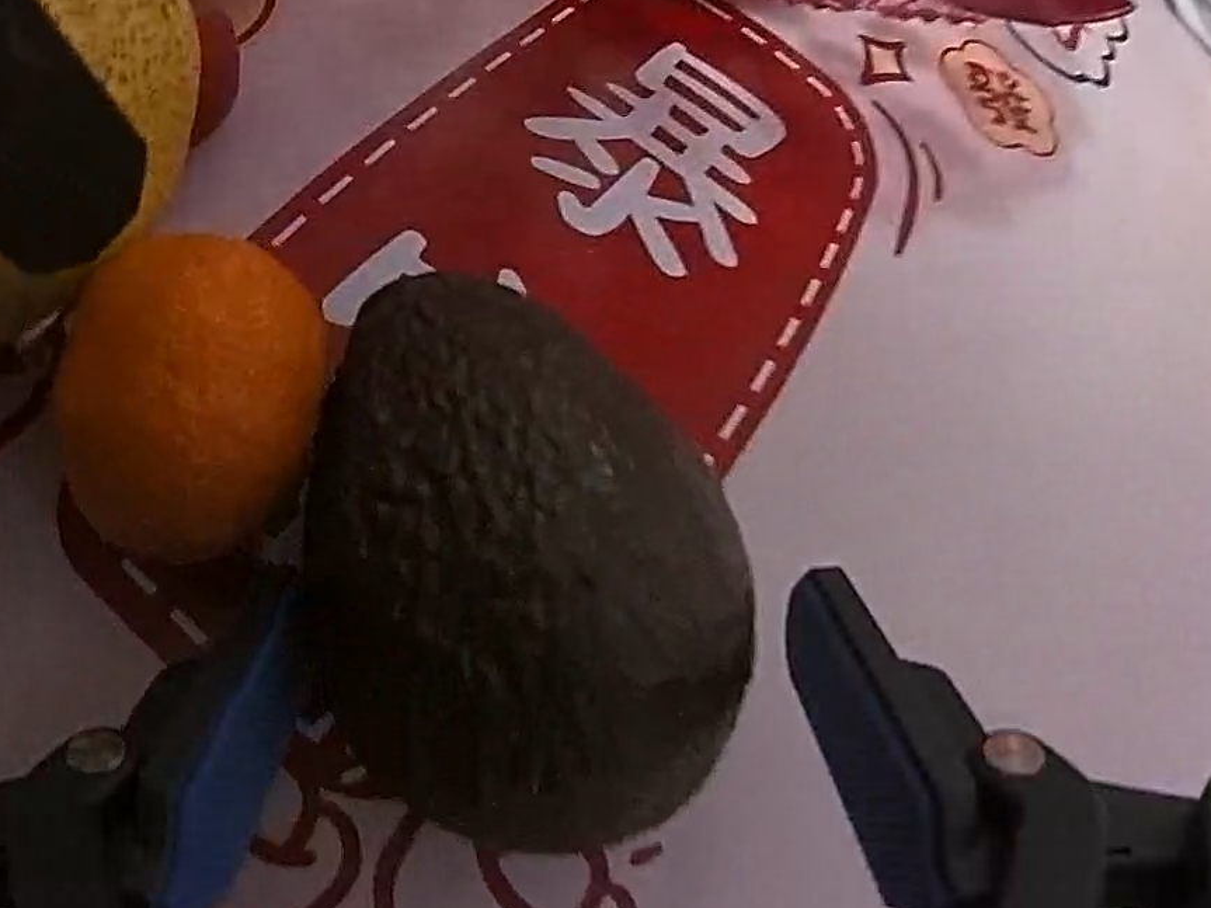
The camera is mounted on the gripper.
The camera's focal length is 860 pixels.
Operator: Which is the smaller physical object here, the orange @ <185, 397> or the avocado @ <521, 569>?
Robot: the orange
Operator: Up or down in the image: which way must the avocado move to reach the orange @ <185, 397>?
Robot: up
Operator: Which way across the photo must the orange @ <185, 397> be dragged so that it reaches the avocado? Answer right or left.
Robot: right
